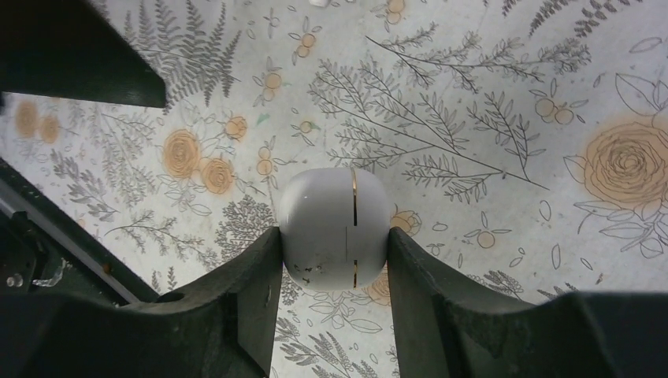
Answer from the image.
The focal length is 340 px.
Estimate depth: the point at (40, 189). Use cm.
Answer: 34.1 cm
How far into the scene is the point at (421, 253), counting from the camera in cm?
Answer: 11.0 cm
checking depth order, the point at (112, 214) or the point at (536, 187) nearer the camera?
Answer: the point at (536, 187)
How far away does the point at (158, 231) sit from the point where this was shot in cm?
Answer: 28.1 cm
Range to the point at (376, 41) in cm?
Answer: 21.2 cm
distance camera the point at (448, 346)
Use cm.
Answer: 6.2 cm
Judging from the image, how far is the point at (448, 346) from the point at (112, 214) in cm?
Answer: 32.7 cm
